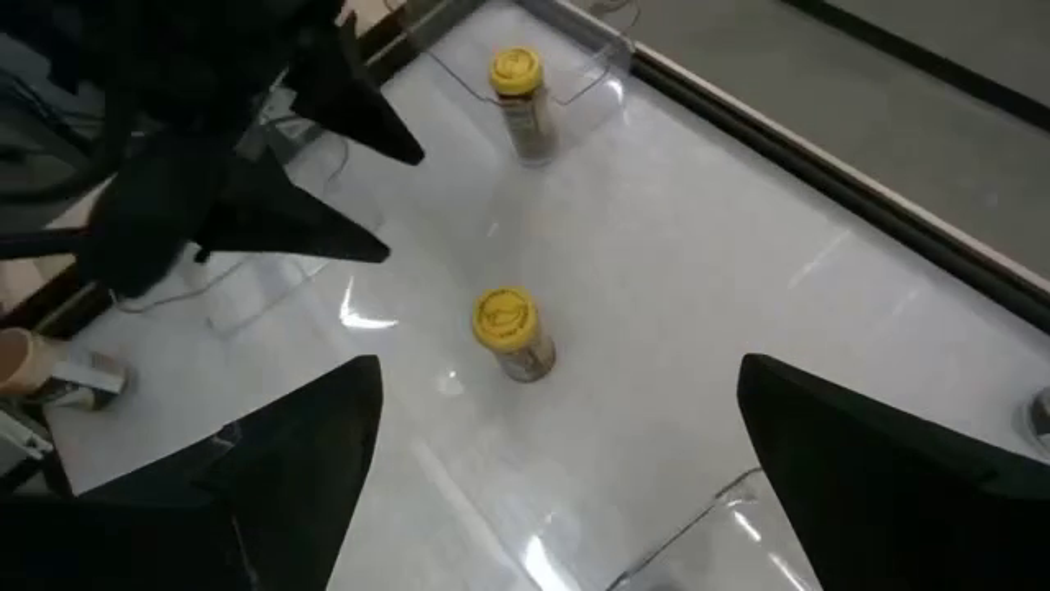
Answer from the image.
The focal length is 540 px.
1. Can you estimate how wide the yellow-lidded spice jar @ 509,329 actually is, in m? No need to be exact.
0.04 meters
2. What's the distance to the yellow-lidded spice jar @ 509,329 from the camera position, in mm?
384 millimeters
